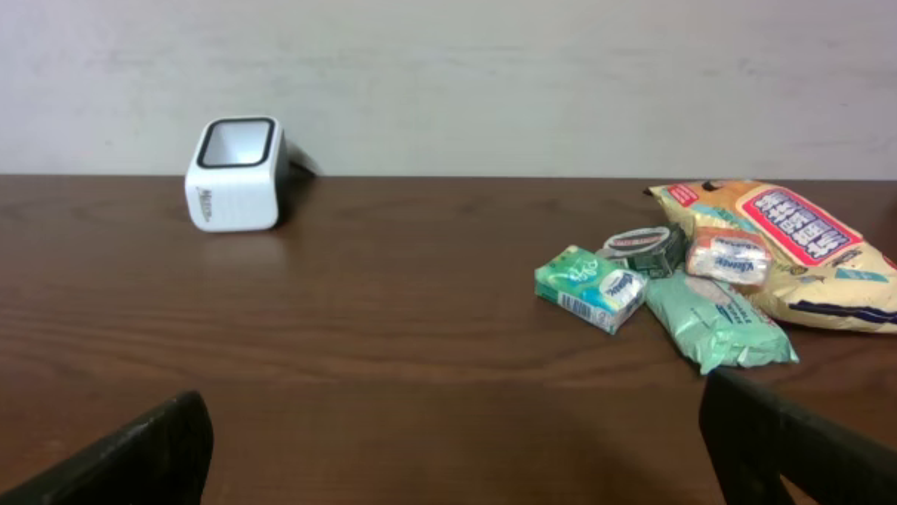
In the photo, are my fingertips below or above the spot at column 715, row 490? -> Above.
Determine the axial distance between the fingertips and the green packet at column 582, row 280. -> Approximately 26.0 centimetres.
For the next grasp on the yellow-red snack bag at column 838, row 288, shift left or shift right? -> Right.
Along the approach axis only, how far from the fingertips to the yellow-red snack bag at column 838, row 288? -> Approximately 21.7 centimetres.
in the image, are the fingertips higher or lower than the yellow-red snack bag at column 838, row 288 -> Lower.
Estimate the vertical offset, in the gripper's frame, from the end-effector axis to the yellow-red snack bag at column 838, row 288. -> Down: 8.9 centimetres.
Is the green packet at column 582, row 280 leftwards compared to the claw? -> No.
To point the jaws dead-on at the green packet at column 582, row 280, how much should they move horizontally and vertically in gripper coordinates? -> Right: 10.6 centimetres and down: 10.6 centimetres.
